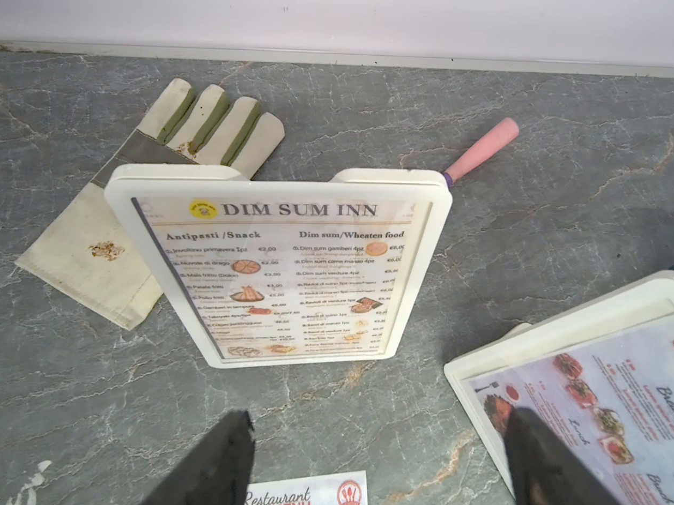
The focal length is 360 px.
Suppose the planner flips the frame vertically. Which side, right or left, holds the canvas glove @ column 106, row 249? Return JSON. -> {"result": "left"}
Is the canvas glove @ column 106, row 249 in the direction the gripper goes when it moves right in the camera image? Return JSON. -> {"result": "no"}
